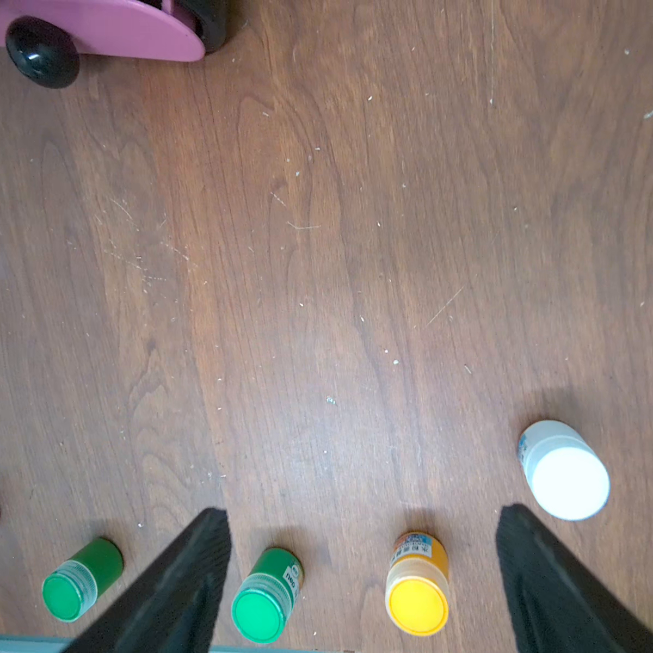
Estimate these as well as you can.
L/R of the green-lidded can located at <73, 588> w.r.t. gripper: left
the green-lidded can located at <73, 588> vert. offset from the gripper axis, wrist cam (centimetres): down by 16.3
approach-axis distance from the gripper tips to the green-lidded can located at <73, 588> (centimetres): 7.6
